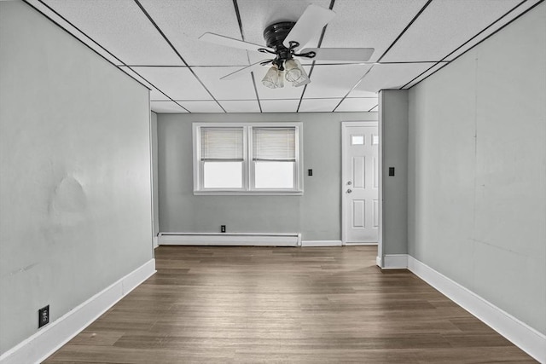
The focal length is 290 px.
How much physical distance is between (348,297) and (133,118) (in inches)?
125

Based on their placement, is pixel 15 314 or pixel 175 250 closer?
pixel 15 314

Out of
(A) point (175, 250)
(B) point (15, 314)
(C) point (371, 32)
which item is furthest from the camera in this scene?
(A) point (175, 250)

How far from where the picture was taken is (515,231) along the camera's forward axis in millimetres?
2193

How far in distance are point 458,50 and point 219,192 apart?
4021 millimetres

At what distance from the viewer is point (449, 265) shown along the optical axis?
309 cm

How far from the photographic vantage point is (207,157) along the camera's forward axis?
536 cm

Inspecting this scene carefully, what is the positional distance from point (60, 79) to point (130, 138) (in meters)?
1.11

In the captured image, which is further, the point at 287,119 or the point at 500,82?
the point at 287,119

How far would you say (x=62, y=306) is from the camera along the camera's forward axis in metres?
2.25

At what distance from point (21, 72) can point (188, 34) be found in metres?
1.17

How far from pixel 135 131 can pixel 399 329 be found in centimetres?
343

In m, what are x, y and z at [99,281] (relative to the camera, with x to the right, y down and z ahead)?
(-1.64, 0.94, 2.72)

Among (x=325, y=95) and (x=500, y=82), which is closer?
(x=500, y=82)

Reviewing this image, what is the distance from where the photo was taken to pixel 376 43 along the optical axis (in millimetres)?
2500

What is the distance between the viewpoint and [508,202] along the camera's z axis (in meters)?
2.27

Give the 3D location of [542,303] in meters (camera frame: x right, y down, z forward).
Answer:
(1.85, 0.83, 1.98)

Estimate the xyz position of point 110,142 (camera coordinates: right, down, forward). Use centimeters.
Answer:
(-166, -40, 293)

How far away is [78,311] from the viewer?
239 centimetres

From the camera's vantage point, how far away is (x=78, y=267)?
243 centimetres

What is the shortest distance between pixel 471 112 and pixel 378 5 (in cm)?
147

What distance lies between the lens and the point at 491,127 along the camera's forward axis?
2.44 metres

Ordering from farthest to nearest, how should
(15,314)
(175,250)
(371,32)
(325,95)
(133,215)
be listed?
(175,250) > (325,95) > (133,215) > (371,32) > (15,314)
